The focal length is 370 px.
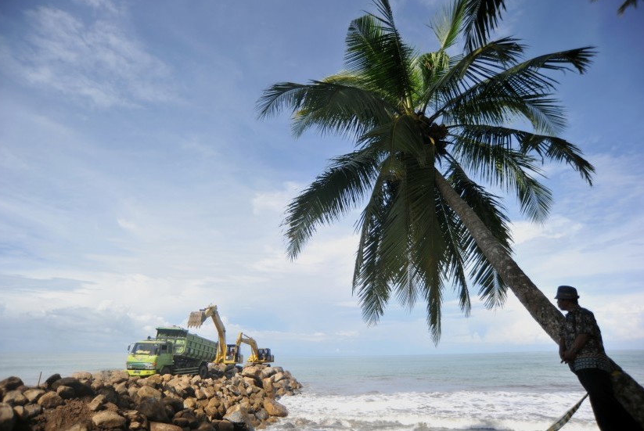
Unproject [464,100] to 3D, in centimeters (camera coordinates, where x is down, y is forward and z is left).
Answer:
(-235, 749, -291)

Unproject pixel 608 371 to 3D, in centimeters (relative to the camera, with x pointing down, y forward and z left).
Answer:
(146, 345, -269)

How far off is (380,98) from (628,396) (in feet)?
18.8

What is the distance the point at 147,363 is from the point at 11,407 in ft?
40.0

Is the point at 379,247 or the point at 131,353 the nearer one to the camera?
the point at 379,247

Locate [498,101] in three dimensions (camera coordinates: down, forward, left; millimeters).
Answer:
(-2340, 7507, -3606)

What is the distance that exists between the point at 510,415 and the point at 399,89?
14241 millimetres

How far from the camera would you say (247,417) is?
1233 centimetres

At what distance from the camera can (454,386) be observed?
91.6 ft

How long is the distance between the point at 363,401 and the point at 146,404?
46.1 ft

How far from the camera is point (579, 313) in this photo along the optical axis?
3722 millimetres

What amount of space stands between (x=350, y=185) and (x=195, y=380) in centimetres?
1293

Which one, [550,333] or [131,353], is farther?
[131,353]

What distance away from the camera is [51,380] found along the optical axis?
8977 millimetres

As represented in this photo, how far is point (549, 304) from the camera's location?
4.25 m

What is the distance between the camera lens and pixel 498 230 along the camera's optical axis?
27.3 feet

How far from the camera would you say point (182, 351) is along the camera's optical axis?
21.0 meters

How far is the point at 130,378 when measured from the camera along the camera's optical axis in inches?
635

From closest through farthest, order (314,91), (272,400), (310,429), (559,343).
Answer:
(559,343), (314,91), (310,429), (272,400)

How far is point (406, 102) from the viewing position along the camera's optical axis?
830cm

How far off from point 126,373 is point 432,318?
502 inches

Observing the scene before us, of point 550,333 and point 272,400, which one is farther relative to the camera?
point 272,400

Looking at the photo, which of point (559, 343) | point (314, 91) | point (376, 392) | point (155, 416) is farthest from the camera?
point (376, 392)
